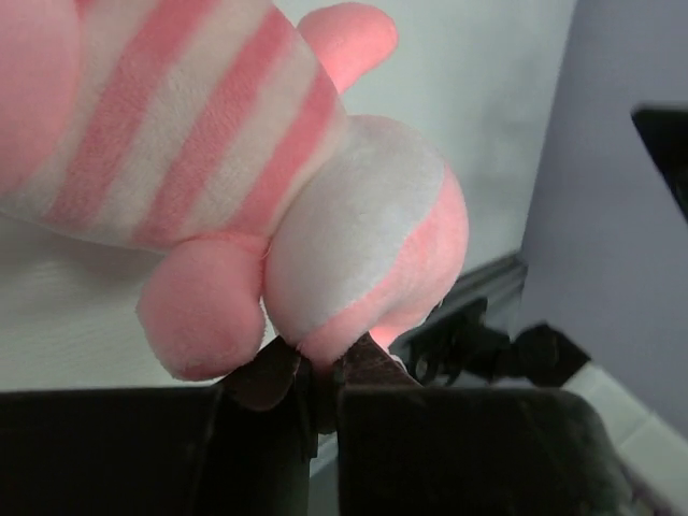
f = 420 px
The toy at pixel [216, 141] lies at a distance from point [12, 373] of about 13.7 centimeters.
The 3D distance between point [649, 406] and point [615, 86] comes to 50.6 centimeters.
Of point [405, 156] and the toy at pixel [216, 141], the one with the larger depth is point [405, 156].
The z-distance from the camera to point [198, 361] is 9.1 centimeters.
